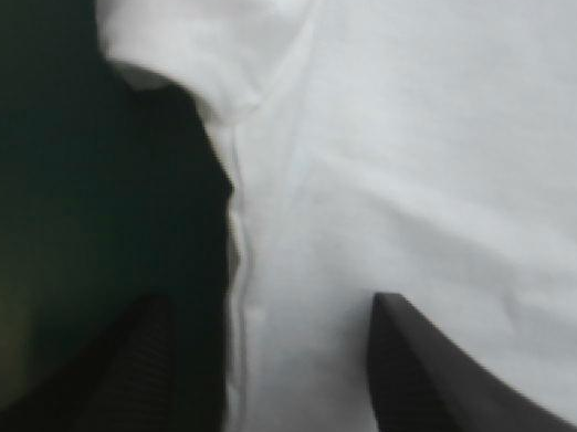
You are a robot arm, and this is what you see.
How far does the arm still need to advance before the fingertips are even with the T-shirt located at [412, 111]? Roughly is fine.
Roughly 31 mm.
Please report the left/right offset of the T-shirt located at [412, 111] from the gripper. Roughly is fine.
Estimate: 34 mm to the right.
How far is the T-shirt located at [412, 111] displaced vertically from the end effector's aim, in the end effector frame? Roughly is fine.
42 mm up in the tool frame.
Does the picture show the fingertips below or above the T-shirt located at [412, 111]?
The fingertips appear below the T-shirt located at [412, 111] in the picture.
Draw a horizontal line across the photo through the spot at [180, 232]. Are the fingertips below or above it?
The fingertips appear below the spot at [180, 232] in the photo.
